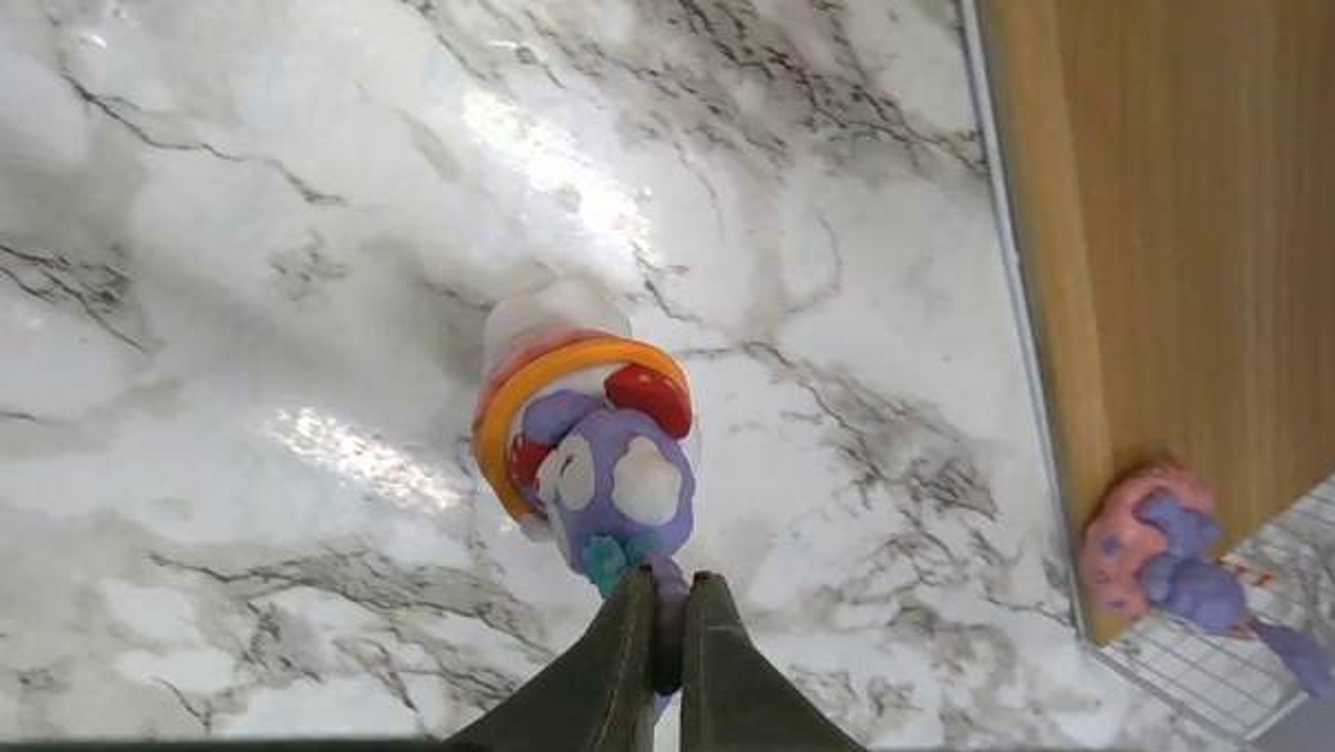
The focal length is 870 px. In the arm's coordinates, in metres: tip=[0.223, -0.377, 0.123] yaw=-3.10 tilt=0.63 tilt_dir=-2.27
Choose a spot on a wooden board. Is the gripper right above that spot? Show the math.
Wooden board: pixel (1205, 100)
Where the gripper would land: (641, 556)
Error right in the image: about 0.235 m
Error up in the image: about 0.078 m
Image right, in the arm's axes = (cos(yaw), sin(yaw)) = (cos(-3.10), sin(-3.10)) = (-0.999, -0.042)
Image up, in the arm's axes = (-sin(yaw), cos(yaw)) = (0.042, -0.999)
Move = error right * image right + error up * image up = 0.235 * (-0.999, -0.042) + 0.078 * (0.042, -0.999) = (-0.231, -0.088) m
Goal = tip + move = (0.223, -0.377) + (-0.231, -0.088) = (-0.008, -0.465) m
Distance to move = sqrt((-0.231)^2 + (-0.088)^2) = 0.247 m
Lined up (within 0.02 m)? 0.247 >= 0.02, so no
